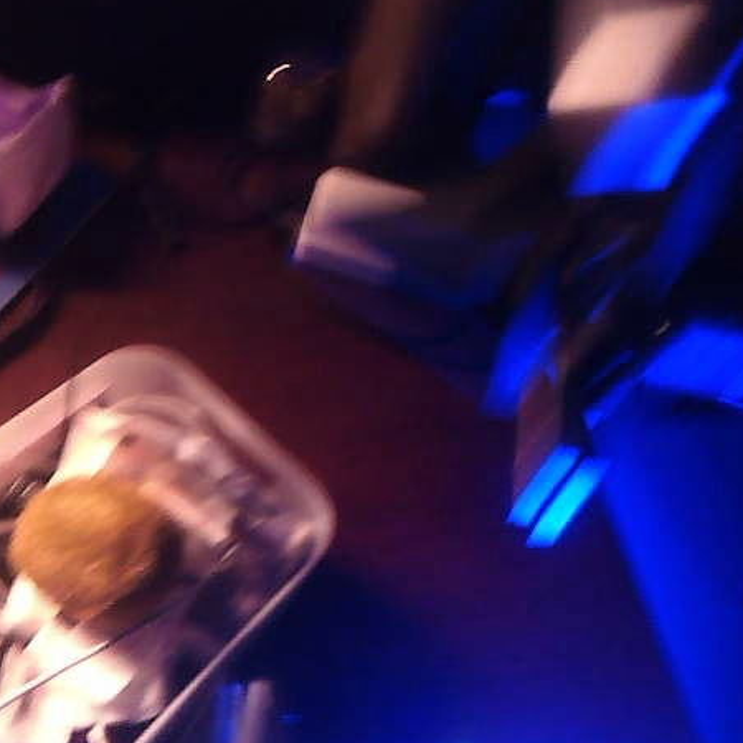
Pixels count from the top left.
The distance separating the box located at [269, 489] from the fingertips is 0.248m.
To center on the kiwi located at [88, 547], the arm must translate left.
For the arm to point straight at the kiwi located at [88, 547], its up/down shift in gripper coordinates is 0.121m down.
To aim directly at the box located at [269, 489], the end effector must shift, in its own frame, down.
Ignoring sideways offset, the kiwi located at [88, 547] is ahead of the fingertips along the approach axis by 0.168m.
